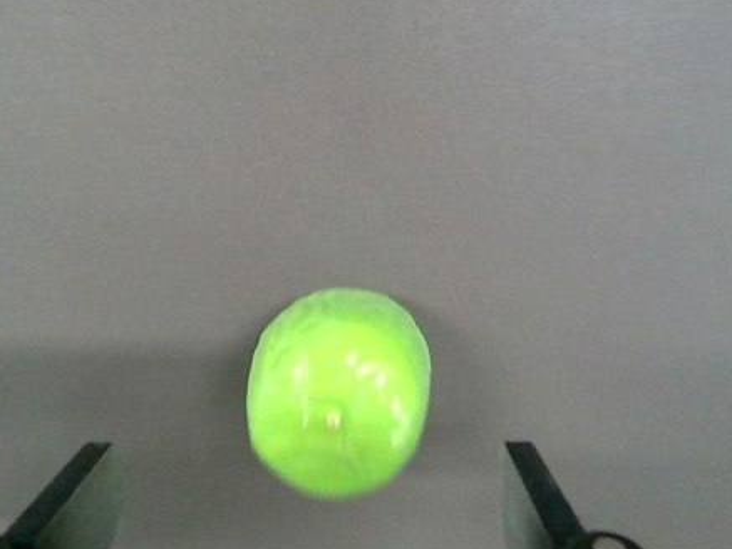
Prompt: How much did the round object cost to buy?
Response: The photo can't show what it cost.

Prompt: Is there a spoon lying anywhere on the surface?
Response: No, there isn't.

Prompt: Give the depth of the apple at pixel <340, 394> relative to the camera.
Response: Approximately 23.1 centimeters.

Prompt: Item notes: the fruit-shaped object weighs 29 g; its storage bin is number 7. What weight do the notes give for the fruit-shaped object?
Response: 29 g

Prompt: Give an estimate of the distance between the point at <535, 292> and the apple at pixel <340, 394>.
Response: Approximately 10.9 centimeters.

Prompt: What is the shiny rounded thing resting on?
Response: A plain grey surface.

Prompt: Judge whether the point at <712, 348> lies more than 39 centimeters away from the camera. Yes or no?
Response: No.

